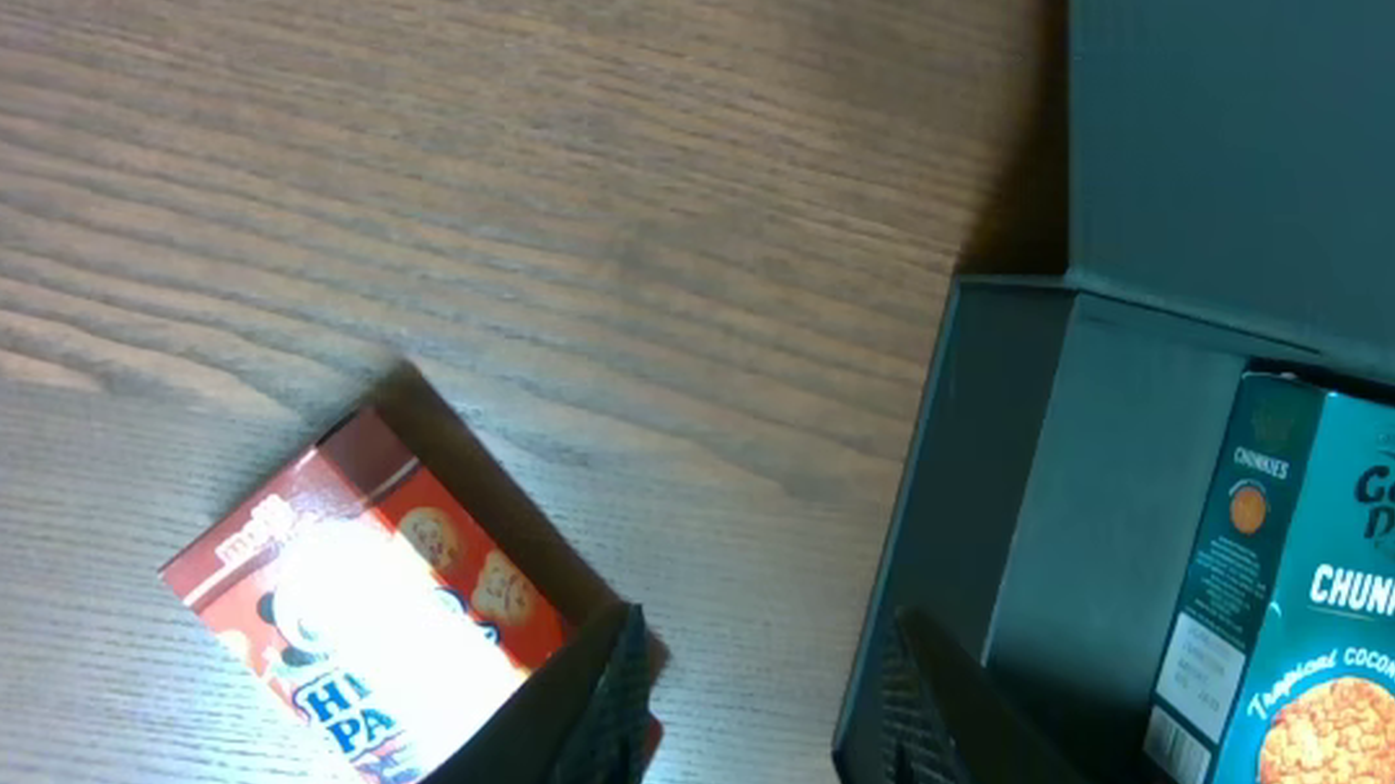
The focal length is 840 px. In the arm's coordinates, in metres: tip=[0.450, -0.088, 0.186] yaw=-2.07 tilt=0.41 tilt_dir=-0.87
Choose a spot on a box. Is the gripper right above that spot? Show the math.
Box: pixel (1360, 487)
Going straight down, the gripper lands at: (667, 402)
Error right in the image ≈ 0.222 m
Error up in the image ≈ -0.025 m
Image right, in the arm's axes = (cos(yaw), sin(yaw)) = (cos(-2.07), sin(-2.07)) = (-0.479, -0.878)
Image up, in the arm's axes = (-sin(yaw), cos(yaw)) = (0.878, -0.479)
Move = error right · image right + error up · image up = 0.222 · (-0.479, -0.878) + (-0.025) · (0.878, -0.479) = (-0.128, -0.183) m
Target = tip + move = (0.450, -0.088) + (-0.128, -0.183) = (0.322, -0.271) m
Distance to move = √((-0.128)² + (-0.183)²) = 0.223 m
Lined up (within 0.02 m)? 0.223 ≥ 0.02, so no
